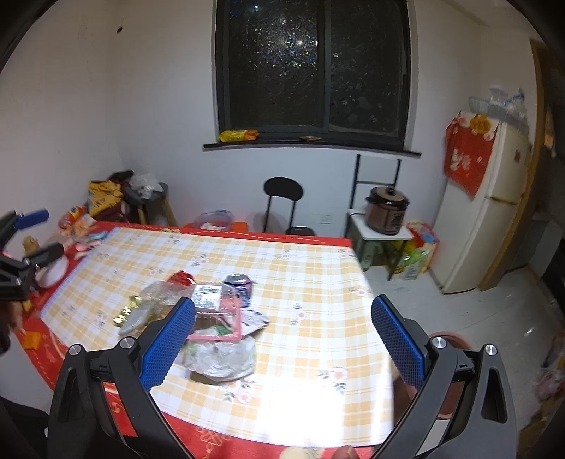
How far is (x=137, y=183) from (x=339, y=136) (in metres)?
1.464

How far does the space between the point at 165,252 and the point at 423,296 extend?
1.735 m

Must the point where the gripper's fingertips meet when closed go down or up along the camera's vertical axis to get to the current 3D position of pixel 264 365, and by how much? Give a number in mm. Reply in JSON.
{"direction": "down", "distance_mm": 238}

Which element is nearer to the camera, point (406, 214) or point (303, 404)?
point (303, 404)

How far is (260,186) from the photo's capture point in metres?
1.523

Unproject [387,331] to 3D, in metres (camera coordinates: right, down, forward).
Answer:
(0.051, 0.046, 0.087)

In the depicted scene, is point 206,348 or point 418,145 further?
point 418,145

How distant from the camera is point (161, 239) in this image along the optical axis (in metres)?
0.764

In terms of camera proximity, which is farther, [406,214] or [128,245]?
[406,214]

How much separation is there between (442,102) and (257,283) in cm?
183.6

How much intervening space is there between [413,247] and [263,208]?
121.7 centimetres

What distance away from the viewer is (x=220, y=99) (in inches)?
49.03

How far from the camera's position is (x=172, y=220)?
1.528 m

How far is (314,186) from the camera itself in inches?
60.55

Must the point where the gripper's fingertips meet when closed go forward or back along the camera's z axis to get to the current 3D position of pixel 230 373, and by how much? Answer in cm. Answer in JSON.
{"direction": "forward", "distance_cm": 19.7}

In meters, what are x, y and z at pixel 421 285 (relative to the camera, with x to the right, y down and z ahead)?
(1.154, 0.419, 1.484)

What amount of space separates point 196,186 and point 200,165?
0.553 feet

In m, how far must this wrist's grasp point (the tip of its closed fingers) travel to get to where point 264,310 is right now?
0.418

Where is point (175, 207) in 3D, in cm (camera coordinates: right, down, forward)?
(-84.7, -21.8, 158.5)

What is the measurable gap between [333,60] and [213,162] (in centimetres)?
114.3

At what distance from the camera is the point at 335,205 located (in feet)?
5.337

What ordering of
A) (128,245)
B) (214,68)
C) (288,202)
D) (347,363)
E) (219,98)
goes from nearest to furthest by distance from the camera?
(347,363) → (128,245) → (214,68) → (219,98) → (288,202)

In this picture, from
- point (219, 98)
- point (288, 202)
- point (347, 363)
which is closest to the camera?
point (347, 363)

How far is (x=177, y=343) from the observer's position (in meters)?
0.085

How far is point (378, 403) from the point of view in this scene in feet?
0.919

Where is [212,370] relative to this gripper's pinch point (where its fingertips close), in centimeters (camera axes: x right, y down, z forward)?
(-12.2, 20.3, 18.5)

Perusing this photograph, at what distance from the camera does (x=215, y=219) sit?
156.4cm
